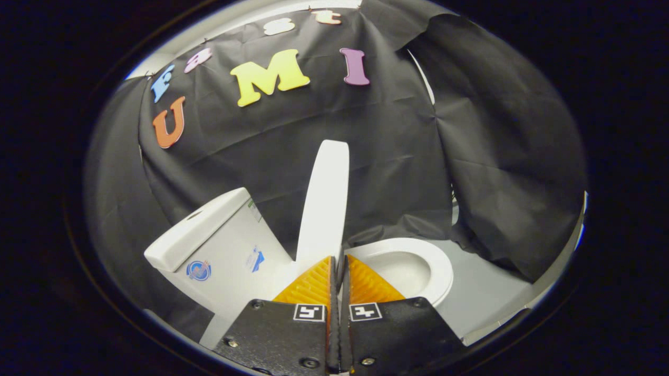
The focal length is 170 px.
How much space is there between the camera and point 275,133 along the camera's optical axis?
798 mm

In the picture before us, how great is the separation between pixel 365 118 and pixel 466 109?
1.817 feet

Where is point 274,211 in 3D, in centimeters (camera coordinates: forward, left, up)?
(97.5, 36.4, -16.1)

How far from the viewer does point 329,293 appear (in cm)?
8.5

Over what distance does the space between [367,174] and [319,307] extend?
3.086ft

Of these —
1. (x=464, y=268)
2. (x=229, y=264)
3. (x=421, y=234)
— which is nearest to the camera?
(x=229, y=264)

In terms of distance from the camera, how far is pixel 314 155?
89.0 centimetres

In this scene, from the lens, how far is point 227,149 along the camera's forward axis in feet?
2.504

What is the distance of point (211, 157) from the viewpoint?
751 millimetres

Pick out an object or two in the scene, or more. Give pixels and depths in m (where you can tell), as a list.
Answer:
- small corner label [254, 209]: 0.467 m
- blue sticker [256, 259]: 0.356 m
- round blue-red sticker [199, 270]
- square black-and-white coded marker [308, 312]: 0.060 m
- toilet tank [218, 246]: 0.250 m
- raised lid [325, 199]

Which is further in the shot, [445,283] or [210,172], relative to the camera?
[210,172]

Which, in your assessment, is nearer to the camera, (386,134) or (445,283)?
(445,283)

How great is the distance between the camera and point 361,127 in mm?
867

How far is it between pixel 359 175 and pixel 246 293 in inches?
33.72

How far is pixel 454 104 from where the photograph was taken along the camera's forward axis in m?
0.557

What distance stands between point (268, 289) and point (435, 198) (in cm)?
110.9

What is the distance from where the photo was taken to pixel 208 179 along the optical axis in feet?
2.568

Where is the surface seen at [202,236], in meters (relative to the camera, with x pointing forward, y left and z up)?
(0.217, 0.234, -0.097)
